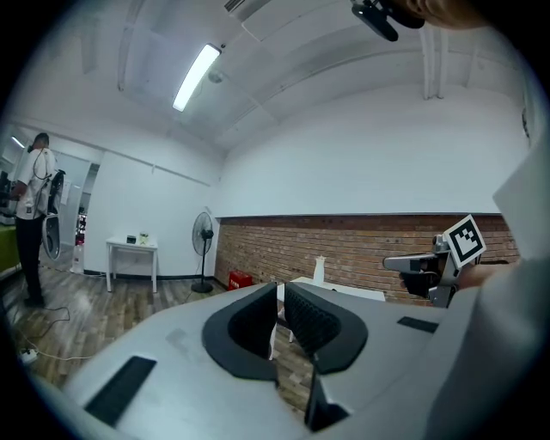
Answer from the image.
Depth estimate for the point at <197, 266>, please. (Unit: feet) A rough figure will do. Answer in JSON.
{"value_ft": 8}

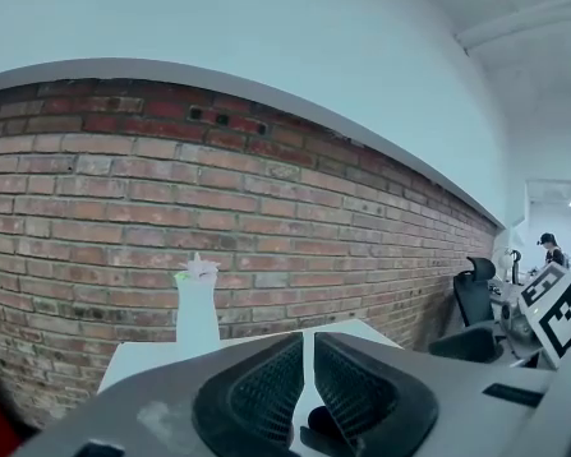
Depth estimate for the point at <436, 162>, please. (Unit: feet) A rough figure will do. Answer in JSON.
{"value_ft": 2}

